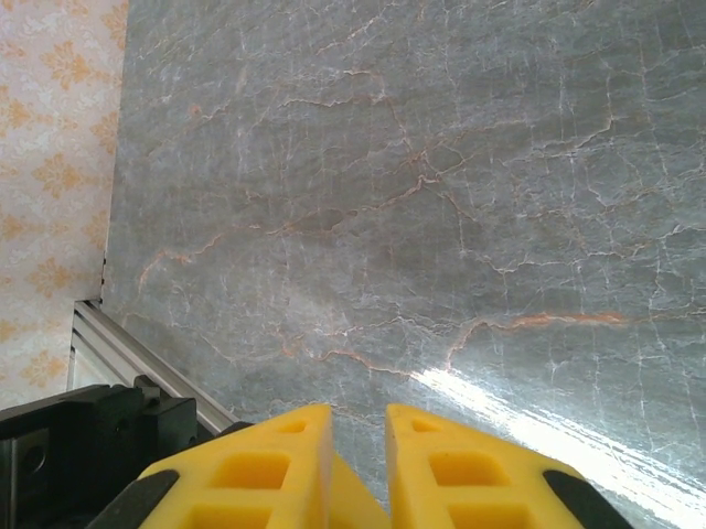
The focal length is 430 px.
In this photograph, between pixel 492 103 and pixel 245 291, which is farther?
pixel 245 291

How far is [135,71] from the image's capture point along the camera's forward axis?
0.501m

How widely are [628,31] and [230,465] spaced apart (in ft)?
0.802

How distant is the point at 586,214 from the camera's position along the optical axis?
21.5 cm

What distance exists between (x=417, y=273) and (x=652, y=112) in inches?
5.79

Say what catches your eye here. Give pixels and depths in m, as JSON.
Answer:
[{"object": "grey marble table", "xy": [441, 165], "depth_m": 0.263}]

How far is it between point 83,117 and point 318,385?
505mm

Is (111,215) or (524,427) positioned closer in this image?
(524,427)

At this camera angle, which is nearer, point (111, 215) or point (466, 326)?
point (466, 326)

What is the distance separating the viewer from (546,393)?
22.9 centimetres

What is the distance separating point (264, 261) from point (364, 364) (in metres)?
0.128

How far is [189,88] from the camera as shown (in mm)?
432

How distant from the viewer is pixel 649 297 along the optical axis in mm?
200

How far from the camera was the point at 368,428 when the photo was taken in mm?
303

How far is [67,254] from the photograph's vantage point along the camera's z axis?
605 mm

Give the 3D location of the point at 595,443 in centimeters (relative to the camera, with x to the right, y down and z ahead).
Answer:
(12.0, 9.2, 21.5)

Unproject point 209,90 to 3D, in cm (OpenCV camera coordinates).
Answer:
(-14.2, -16.3, 41.0)

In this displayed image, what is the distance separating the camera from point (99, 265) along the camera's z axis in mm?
641
